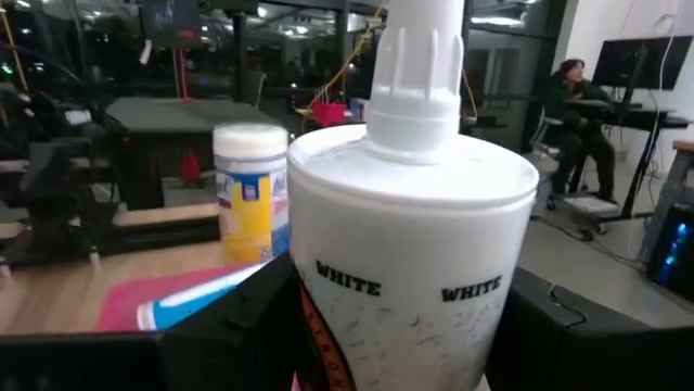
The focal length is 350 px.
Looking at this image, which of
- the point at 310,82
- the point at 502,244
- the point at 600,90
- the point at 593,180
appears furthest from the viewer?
the point at 310,82

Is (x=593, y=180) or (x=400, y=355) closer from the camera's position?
(x=400, y=355)

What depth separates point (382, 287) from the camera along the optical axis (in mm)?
61

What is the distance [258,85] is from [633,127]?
119.68 inches

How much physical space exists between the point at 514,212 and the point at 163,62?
4.142 m

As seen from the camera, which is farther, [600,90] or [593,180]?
[593,180]

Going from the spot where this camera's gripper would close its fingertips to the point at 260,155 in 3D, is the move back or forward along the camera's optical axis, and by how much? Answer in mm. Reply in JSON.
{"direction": "forward", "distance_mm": 381}

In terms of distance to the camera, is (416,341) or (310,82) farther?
(310,82)

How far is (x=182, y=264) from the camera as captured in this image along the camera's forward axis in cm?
55.6

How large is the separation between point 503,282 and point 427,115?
0.035 metres

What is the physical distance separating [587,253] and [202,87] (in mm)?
3723

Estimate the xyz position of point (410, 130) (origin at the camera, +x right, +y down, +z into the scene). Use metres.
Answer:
(0.010, -0.012, 0.065)

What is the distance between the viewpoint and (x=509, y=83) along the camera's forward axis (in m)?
4.854

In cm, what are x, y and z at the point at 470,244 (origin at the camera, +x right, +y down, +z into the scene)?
(1.9, 0.8, 5.9)

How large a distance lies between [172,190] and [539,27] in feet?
15.707

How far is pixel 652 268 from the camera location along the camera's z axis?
2.252m

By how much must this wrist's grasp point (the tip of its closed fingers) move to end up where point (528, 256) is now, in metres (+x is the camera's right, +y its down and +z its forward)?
(1.188, 0.398, 2.322)

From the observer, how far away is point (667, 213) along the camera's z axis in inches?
87.14

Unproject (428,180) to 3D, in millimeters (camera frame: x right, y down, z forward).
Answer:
(13, -3, 61)

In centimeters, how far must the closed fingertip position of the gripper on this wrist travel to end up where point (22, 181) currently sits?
45.6

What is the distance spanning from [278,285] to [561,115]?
3.763m

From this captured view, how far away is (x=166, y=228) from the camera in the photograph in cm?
63.9

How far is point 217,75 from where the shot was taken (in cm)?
356.3

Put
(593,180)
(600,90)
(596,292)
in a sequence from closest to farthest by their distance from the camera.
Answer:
(596,292), (600,90), (593,180)

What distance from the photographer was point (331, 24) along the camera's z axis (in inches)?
148.71

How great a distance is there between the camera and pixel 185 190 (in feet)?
10.210

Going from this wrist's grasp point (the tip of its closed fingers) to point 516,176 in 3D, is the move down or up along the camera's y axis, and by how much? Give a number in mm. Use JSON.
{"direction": "up", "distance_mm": 22}
